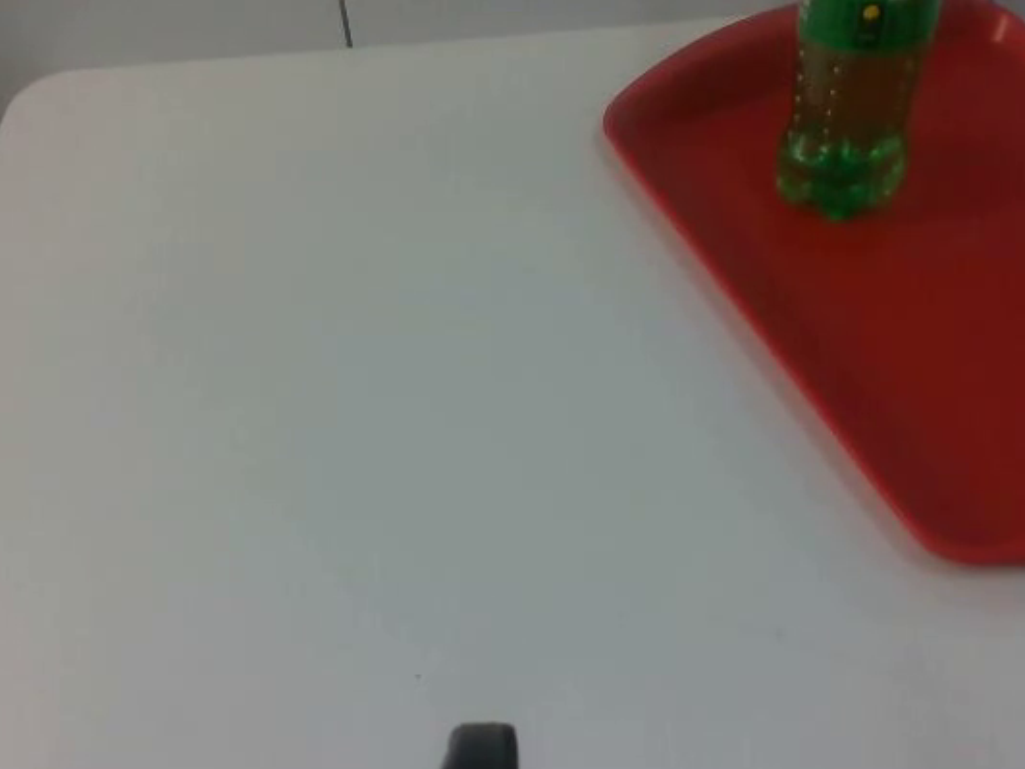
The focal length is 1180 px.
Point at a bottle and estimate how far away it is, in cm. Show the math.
Location: (860, 43)
Edge pixels: (795, 94), (907, 110)
Apparent span = sqrt((907 - 795)^2 + (110 - 94)^2) = 113 px
True span ≈ 5.2 cm
Distance = focal length * true span / apparent span = 1180 * 5.2 / 113 = 54.3 cm
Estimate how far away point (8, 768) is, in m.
0.44
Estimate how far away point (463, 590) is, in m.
0.47
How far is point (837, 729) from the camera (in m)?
0.42
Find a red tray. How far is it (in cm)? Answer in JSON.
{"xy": [919, 318], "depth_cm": 54.9}
